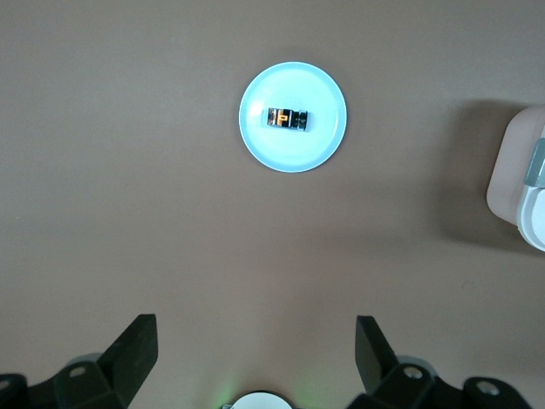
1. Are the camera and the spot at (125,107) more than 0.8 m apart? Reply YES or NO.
NO
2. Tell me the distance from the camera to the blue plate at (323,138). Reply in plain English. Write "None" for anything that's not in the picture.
In camera coordinates, the blue plate at (323,138) has a depth of 0.594 m.
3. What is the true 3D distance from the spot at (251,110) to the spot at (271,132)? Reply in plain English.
The estimated distance from the spot at (271,132) to the spot at (251,110) is 0.052 m.
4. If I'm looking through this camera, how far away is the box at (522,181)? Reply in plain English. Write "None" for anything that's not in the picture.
The box at (522,181) sits 0.482 m from the camera.
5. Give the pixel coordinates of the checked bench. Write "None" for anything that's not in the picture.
None
